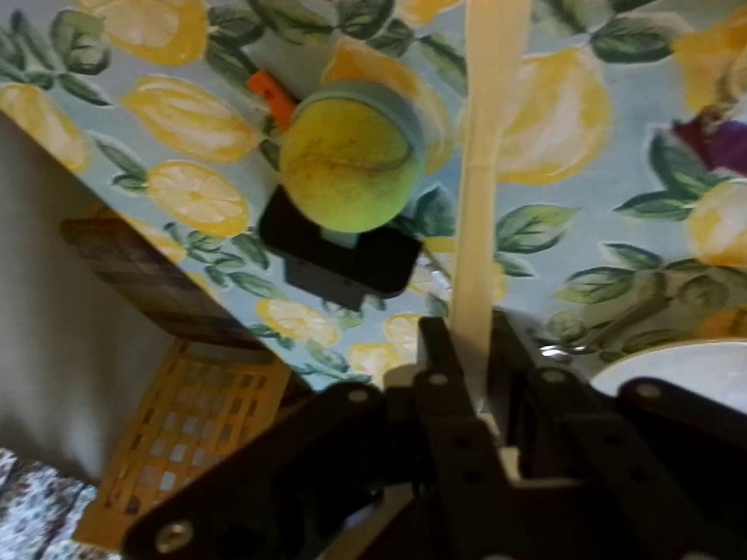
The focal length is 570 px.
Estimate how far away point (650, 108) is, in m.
0.25
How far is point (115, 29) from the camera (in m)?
0.31
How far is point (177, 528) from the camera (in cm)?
8.4
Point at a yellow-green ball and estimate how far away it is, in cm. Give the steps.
Position in the image: (352, 172)
Opposite edges: (290, 129), (404, 206)
Apparent span = sqrt((404 - 290)**2 + (206 - 129)**2) = 138 px
True span ~ 6.4 cm
Distance from the camera = focal length * true span / apparent span = 570 * 6.4 / 138 = 26.4 cm
